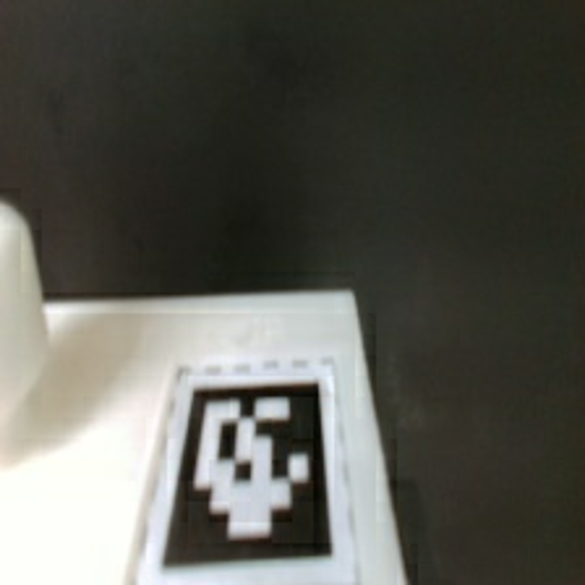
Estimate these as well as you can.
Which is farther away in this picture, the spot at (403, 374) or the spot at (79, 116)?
the spot at (403, 374)

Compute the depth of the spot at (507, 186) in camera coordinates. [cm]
13.1 cm

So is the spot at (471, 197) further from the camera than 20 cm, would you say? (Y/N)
N

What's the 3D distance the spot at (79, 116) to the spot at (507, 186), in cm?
13.3 cm

